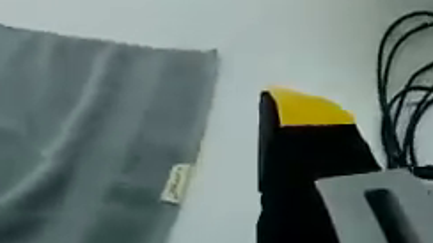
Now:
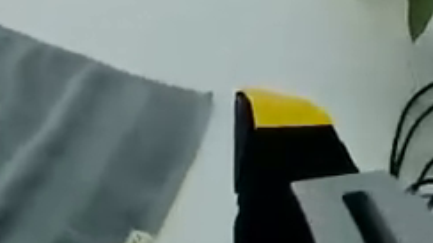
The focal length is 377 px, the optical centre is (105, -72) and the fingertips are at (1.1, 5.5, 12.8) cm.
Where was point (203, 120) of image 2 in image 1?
[213, 72]
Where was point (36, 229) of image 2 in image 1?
[91, 180]
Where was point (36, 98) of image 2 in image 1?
[70, 79]
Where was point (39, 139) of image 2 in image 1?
[79, 109]
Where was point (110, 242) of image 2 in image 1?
[157, 178]
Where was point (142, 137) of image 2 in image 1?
[165, 92]
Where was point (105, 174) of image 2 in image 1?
[140, 126]
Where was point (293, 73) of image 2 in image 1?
[279, 29]
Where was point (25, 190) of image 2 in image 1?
[75, 151]
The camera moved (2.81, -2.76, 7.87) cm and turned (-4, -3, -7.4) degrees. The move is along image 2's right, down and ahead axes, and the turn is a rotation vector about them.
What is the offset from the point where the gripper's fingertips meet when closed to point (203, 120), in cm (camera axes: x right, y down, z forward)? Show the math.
Match in image 1: (213, 72)
Lens distortion: too large to triangulate
Depth by eye ≈ 29.0 cm
Right of the camera ≈ 8.5 cm
Down from the camera ≈ 16.8 cm
Offset = (right, down, depth) - fingertips = (8.5, 16.8, 29.0) - (1.1, 5.5, 12.8) = (7.4, 11.3, 16.2) cm
Between the fingers? no
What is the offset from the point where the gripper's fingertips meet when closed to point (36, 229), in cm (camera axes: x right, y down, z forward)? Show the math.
Match in image 1: (91, 180)
Lens distortion: too large to triangulate
Depth by eye ≈ 21.4 cm
Right of the camera ≈ -5.3 cm
Down from the camera ≈ 22.9 cm
Offset = (right, down, depth) - fingertips = (-5.3, 22.9, 21.4) - (1.1, 5.5, 12.8) = (-6.4, 17.4, 8.6) cm
Between the fingers? no
